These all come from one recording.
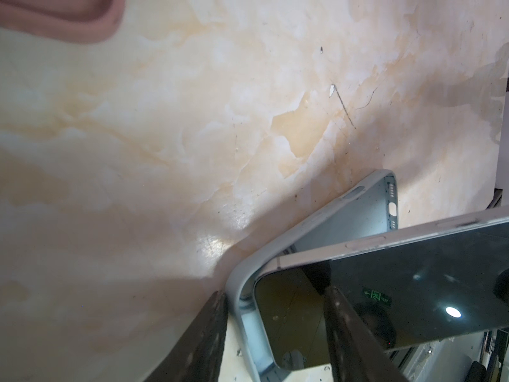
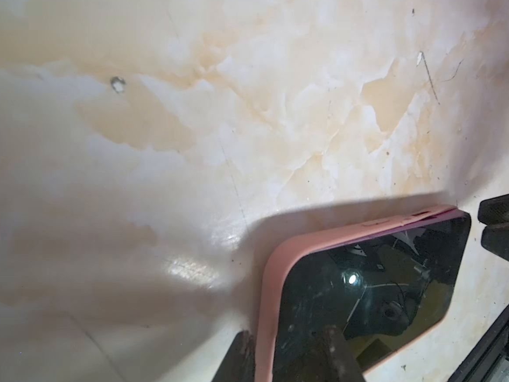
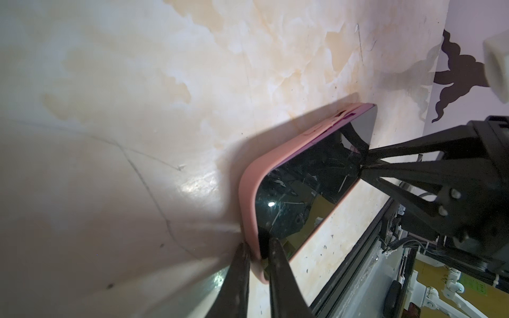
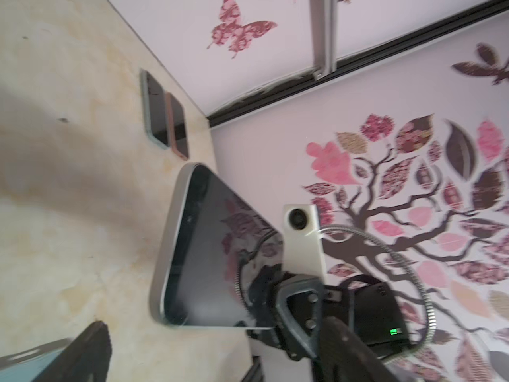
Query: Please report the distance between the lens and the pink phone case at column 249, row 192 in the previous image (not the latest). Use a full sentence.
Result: From the look of it, the pink phone case at column 249, row 192 in the previous image (not the latest) is 0.080 m from the camera.
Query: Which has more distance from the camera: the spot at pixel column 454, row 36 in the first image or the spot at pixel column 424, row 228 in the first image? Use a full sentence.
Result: Seen from the camera, of the spot at pixel column 424, row 228 in the first image and the spot at pixel column 454, row 36 in the first image the further one is the spot at pixel column 454, row 36 in the first image.
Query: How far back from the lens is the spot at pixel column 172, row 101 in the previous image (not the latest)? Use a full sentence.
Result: The z-distance from the camera to the spot at pixel column 172, row 101 in the previous image (not the latest) is 0.062 m.
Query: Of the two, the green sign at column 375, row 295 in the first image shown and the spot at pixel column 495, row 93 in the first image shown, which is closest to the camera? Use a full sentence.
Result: Of the green sign at column 375, row 295 in the first image shown and the spot at pixel column 495, row 93 in the first image shown, nearest the camera position is the green sign at column 375, row 295 in the first image shown.
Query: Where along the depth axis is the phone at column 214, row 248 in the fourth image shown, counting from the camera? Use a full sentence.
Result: The phone at column 214, row 248 in the fourth image shown sits 0.135 m from the camera.
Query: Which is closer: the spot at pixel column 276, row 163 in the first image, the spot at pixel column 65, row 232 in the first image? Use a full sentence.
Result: Of the spot at pixel column 276, row 163 in the first image and the spot at pixel column 65, row 232 in the first image, the shallower in depth is the spot at pixel column 65, row 232 in the first image.
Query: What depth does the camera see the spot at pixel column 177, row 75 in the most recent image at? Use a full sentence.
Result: The camera is separated from the spot at pixel column 177, row 75 in the most recent image by 0.747 m.
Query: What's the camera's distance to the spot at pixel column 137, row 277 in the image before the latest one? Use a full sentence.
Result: The estimated depth of the spot at pixel column 137, row 277 in the image before the latest one from the camera is 0.064 m.
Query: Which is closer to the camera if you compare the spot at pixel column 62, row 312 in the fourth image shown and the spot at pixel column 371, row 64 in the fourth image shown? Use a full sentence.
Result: Comparing the spot at pixel column 62, row 312 in the fourth image shown and the spot at pixel column 371, row 64 in the fourth image shown, the smaller distance from the camera belongs to the spot at pixel column 62, row 312 in the fourth image shown.
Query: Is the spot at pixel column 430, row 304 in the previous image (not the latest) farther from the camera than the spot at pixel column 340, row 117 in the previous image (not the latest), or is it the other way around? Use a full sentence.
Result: As for the spot at pixel column 430, row 304 in the previous image (not the latest) and the spot at pixel column 340, row 117 in the previous image (not the latest), the farther away is the spot at pixel column 430, row 304 in the previous image (not the latest).
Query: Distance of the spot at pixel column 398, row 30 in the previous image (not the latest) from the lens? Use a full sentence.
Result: The range from the camera to the spot at pixel column 398, row 30 in the previous image (not the latest) is 0.213 m.
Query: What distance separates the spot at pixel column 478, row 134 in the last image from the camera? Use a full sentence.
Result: The camera is separated from the spot at pixel column 478, row 134 in the last image by 0.786 m.
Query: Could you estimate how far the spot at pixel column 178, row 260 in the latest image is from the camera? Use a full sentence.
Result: Measured from the camera, the spot at pixel column 178, row 260 in the latest image is 0.107 m away.
